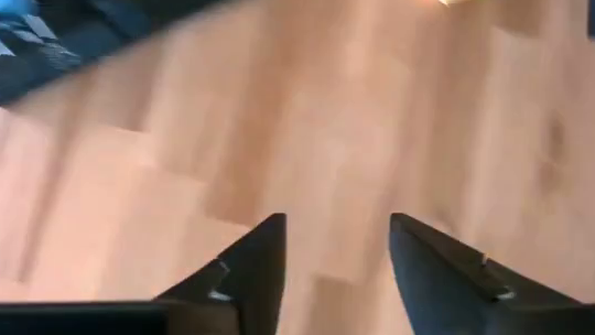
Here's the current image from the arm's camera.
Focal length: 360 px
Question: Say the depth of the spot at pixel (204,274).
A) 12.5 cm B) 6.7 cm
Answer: B

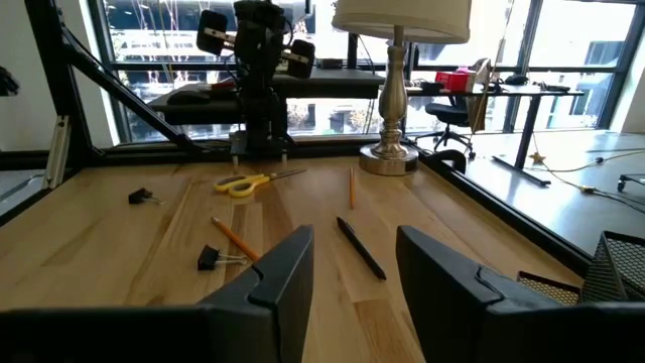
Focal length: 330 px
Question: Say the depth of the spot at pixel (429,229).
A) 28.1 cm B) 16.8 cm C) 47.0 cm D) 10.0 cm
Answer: C

